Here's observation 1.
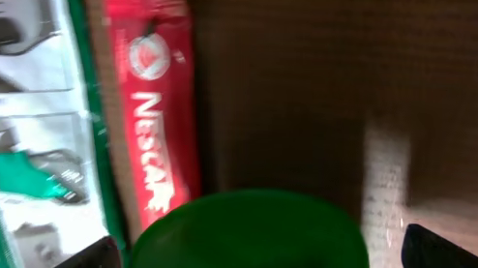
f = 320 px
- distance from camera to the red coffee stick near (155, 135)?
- 11.1 cm, roughly.
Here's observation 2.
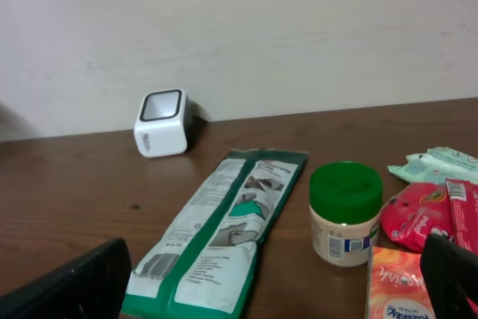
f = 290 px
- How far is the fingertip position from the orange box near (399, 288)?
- Close to 17.6 cm.
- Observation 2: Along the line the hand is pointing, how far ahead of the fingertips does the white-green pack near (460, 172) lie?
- Looks like 23.1 cm.
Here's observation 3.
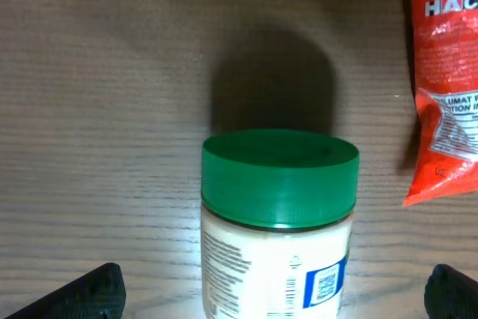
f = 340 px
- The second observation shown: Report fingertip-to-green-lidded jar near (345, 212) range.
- It measures 15.9 cm.
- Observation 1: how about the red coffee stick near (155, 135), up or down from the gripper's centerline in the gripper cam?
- Looks like up.
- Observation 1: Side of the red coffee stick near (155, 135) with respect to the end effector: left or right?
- That's left.
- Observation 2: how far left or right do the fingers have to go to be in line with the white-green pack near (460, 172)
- Maybe 22.1 cm right.
